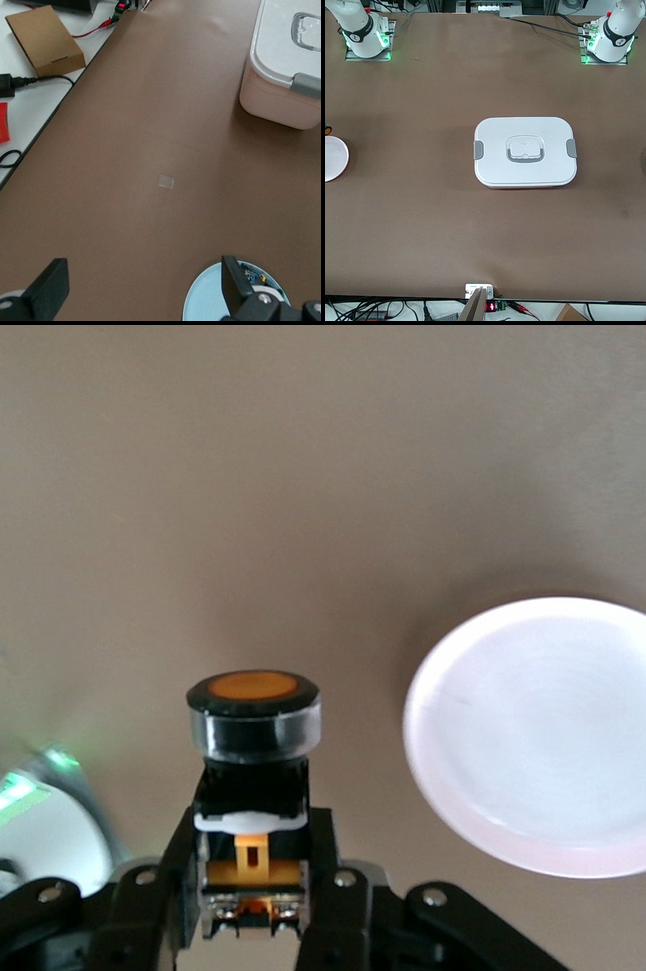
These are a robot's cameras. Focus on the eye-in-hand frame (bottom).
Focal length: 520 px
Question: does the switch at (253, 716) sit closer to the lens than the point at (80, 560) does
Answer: Yes.

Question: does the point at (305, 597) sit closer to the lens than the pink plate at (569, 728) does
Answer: No.

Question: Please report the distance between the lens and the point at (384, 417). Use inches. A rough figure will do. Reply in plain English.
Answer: The point at (384, 417) lies at roughly 13 in from the camera.

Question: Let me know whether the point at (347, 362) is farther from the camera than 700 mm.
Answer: No.

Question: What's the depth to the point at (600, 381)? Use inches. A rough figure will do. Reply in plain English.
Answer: Measured from the camera, the point at (600, 381) is 11 in away.

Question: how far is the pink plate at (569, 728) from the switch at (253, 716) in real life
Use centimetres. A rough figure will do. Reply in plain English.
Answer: The switch at (253, 716) and the pink plate at (569, 728) sit about 27 cm from each other.

